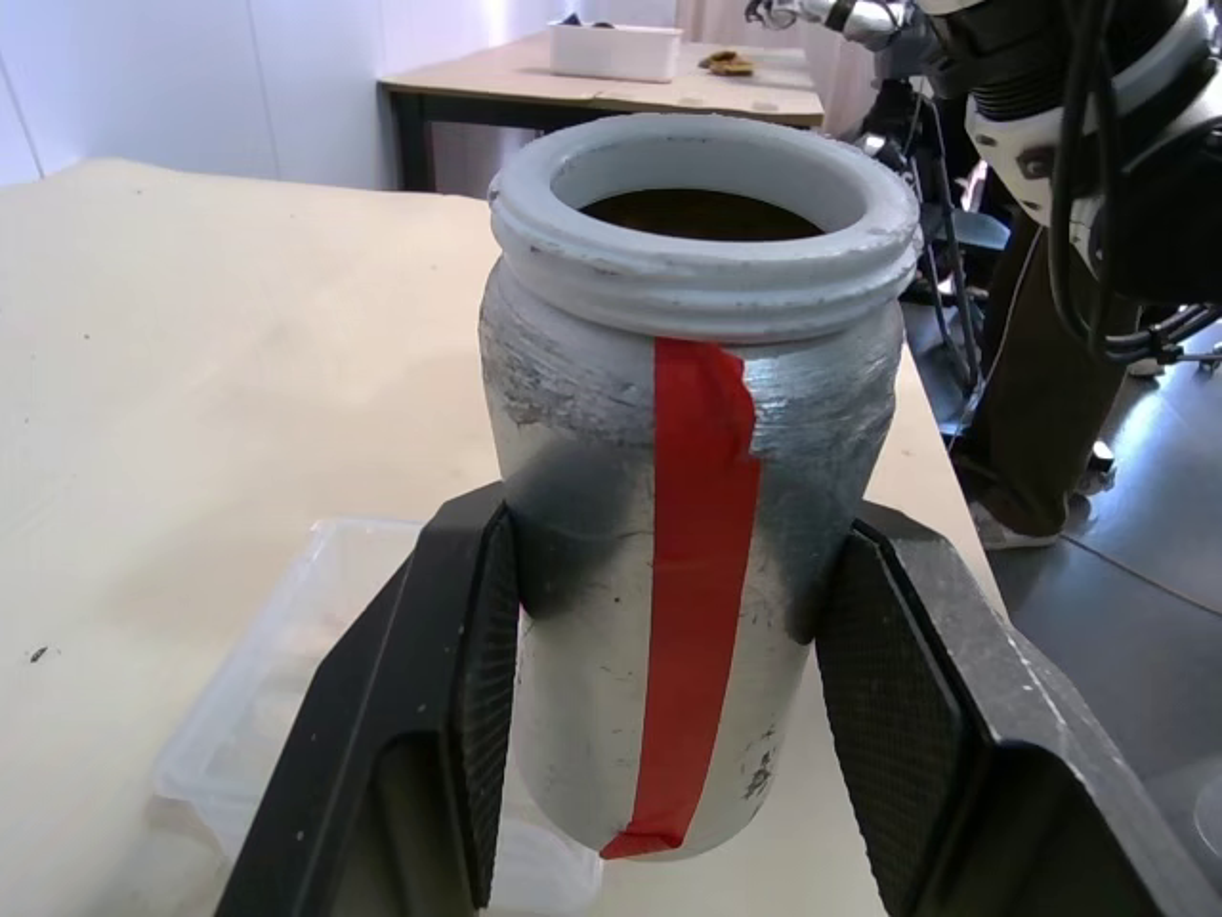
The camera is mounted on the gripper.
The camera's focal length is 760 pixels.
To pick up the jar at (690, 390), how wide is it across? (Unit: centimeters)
3.7
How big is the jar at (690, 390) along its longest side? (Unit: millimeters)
95
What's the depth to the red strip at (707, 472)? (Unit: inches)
2.6
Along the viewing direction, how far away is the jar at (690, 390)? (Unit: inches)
2.5
